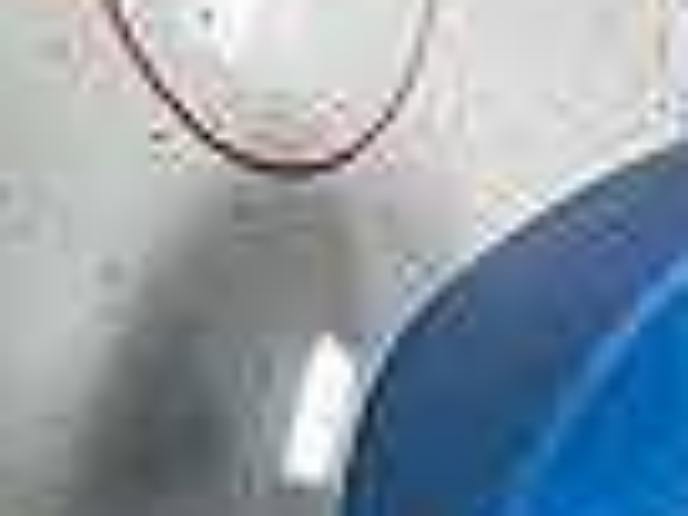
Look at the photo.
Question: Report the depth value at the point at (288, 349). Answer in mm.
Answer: 187mm

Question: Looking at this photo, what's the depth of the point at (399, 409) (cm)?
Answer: 12cm

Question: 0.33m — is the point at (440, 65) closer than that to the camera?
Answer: Yep

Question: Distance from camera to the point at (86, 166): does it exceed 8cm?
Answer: Yep

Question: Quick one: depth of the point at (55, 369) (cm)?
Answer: 14cm

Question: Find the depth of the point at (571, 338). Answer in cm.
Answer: 10cm

